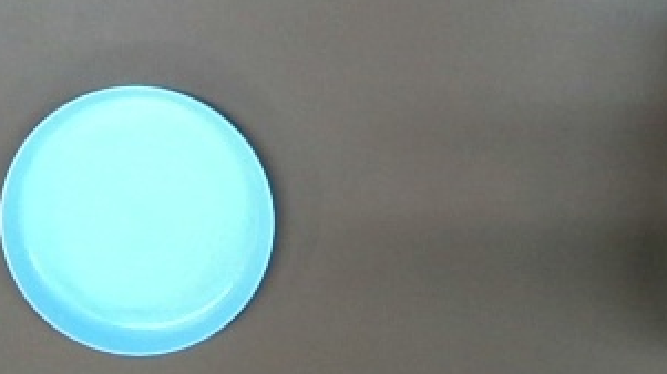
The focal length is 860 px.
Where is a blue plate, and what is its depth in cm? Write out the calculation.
Location: (136, 198)
Edge pixels: (1, 221), (273, 221)
Span in the image = 273 − 1 = 272 px
Actual span ≈ 18.7 cm
Distance = focal length × actual span ÷ span in the image = 860 × 18.7 ÷ 272 = 59.1 cm
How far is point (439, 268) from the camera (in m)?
0.60
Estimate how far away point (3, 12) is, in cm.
58.7
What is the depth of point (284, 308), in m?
0.60
